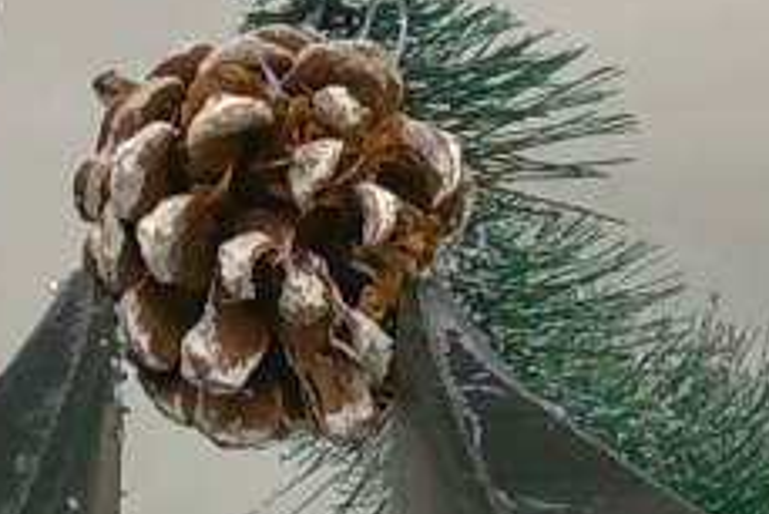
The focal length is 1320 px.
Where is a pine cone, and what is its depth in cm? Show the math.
Pixel: (263, 203)
Edges: (261, 28), (291, 430)
Size in pixels = sqrt((291 - 261)**2 + (430 - 28)**2) = 403 px
Actual size ~ 4.5 cm
Depth = focal length * actual size / size in pixels = 1320 * 4.5 / 403 = 14.7 cm
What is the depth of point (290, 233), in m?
0.14
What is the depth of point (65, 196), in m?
0.76
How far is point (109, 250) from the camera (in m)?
0.14
